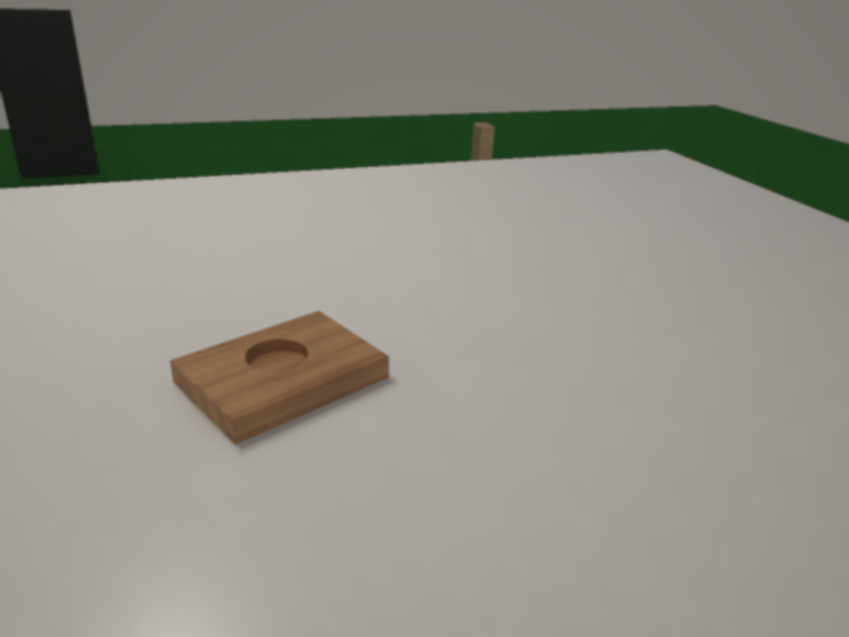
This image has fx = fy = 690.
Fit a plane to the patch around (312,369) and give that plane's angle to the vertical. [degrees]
about 90 degrees
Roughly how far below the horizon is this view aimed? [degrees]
about 28 degrees
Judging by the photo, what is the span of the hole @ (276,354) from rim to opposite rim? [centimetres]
about 3 centimetres
